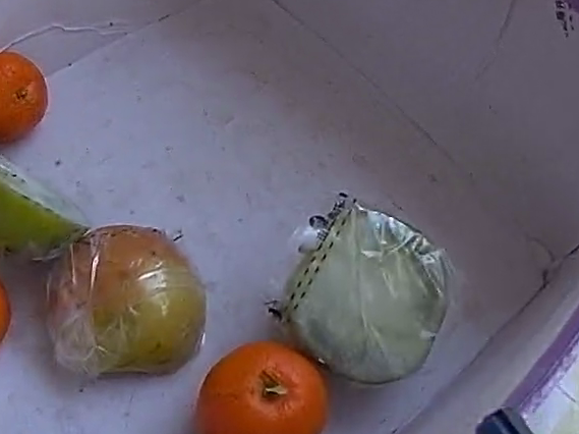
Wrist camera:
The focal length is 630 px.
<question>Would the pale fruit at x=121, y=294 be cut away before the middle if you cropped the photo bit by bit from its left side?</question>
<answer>yes</answer>
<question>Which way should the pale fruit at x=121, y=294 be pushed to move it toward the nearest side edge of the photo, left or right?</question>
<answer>left</answer>
